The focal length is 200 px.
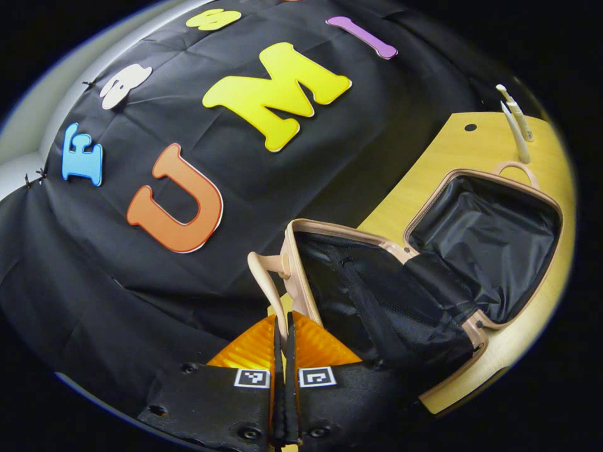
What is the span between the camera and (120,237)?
44.7 cm

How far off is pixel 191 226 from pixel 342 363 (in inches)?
21.10

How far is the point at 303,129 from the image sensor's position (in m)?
0.459

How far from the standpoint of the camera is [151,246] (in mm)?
485

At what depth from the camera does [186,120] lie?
403 mm

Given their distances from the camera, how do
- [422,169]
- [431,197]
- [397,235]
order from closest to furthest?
[431,197] → [397,235] → [422,169]

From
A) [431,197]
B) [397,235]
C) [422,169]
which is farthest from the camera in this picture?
[422,169]

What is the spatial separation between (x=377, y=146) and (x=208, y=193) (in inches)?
19.17

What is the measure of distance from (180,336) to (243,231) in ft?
1.579

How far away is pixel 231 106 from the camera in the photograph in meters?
0.406

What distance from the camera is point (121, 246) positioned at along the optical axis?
0.447 m

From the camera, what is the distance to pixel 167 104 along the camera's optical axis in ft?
1.213

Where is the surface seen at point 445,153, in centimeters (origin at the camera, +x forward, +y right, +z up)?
(46.9, 45.1, 25.5)

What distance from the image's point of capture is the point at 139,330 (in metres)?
0.398

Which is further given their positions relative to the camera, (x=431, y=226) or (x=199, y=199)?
(x=199, y=199)

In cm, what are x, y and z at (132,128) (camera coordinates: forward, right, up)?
(37.1, -50.0, 34.4)

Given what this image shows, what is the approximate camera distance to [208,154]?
447 mm

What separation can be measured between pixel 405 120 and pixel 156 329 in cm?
110.8

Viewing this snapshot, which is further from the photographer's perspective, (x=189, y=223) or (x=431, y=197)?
(x=189, y=223)

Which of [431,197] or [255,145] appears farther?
[255,145]

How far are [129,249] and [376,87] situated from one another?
95.1cm

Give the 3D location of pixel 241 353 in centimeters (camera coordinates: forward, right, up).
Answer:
(8.0, -2.9, -7.4)

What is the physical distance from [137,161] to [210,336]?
2.307ft
